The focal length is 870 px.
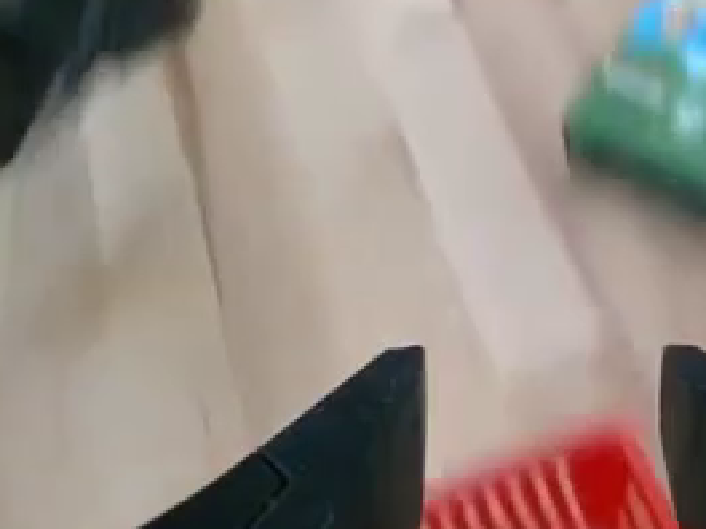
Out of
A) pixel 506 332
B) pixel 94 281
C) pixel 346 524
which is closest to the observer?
pixel 346 524

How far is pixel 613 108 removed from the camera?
0.314m

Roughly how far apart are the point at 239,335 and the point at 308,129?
100 millimetres

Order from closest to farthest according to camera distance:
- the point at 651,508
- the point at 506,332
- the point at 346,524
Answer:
the point at 346,524 < the point at 651,508 < the point at 506,332

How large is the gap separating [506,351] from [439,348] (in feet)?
0.082

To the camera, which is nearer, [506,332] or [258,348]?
[506,332]

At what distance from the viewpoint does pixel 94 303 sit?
0.375 metres

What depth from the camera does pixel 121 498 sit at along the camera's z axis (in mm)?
327

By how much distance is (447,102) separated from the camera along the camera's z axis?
1.230 ft

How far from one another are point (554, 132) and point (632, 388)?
0.116 metres

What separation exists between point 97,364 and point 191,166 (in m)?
0.096

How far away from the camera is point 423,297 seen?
1.083 ft

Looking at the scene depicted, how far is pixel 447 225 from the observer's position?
0.343 meters

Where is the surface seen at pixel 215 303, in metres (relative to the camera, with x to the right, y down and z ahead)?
(-0.054, 0.015, 0.357)

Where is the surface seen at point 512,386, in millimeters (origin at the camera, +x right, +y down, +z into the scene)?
(57, 43, 302)

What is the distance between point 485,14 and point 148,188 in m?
0.172

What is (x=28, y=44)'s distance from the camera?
0.933 feet

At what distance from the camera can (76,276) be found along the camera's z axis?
1.267ft

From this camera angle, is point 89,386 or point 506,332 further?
point 89,386

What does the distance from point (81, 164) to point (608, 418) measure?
0.268 metres

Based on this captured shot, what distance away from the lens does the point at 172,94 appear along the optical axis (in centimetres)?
42.5

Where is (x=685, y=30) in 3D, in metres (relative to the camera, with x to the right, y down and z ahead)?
(0.130, -0.092, 0.323)
